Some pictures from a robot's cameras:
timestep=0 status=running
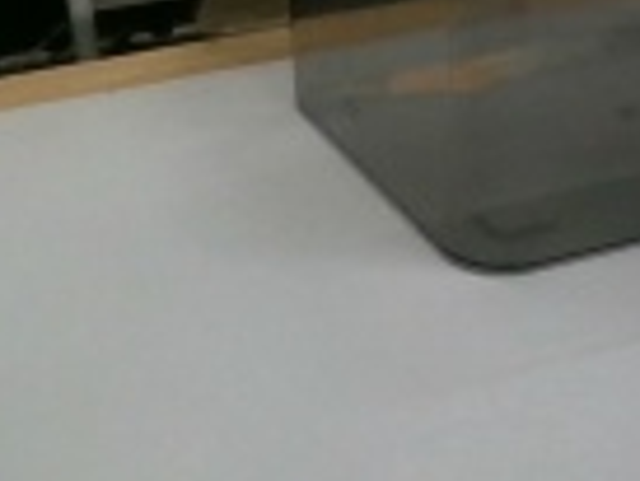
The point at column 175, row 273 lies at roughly 0.324 m from the camera.
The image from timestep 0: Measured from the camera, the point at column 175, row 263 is 0.328 m away.
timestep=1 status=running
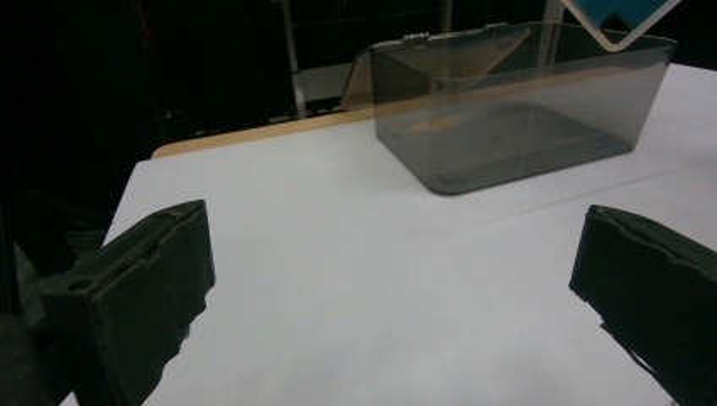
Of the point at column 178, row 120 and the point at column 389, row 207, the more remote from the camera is the point at column 178, row 120.
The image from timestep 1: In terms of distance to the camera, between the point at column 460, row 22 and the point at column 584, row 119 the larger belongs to the point at column 460, row 22.
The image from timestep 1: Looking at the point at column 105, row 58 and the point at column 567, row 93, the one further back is the point at column 105, row 58.
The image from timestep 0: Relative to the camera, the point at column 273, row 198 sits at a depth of 0.365 m.
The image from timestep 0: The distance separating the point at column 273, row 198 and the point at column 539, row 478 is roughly 0.158 m.
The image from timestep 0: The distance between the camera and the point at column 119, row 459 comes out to 0.249 m.
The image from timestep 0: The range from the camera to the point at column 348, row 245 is 0.336 m.
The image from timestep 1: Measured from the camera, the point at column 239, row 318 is 0.220 m away.
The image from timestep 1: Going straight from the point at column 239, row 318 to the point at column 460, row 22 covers 1.841 m.
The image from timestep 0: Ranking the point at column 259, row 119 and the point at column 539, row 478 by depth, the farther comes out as the point at column 259, row 119.
